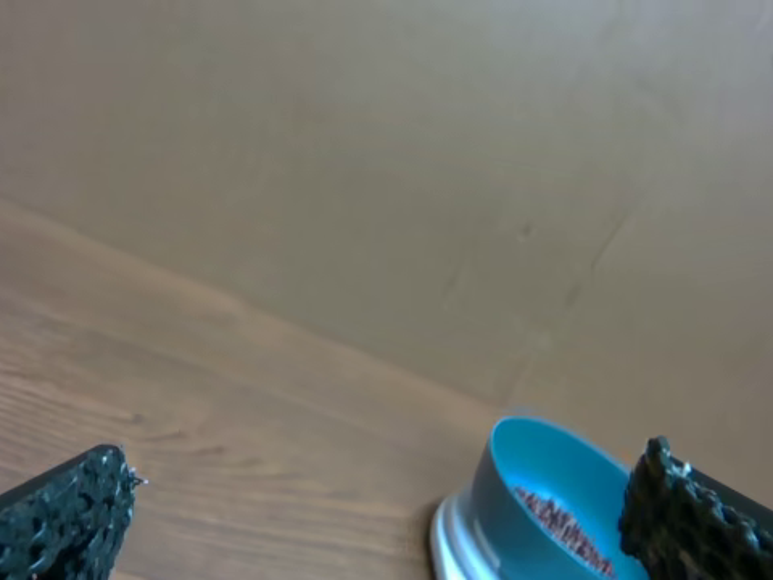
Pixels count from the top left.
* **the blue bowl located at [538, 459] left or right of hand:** right
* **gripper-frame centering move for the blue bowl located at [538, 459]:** 13.2 cm to the right, then 26.6 cm down
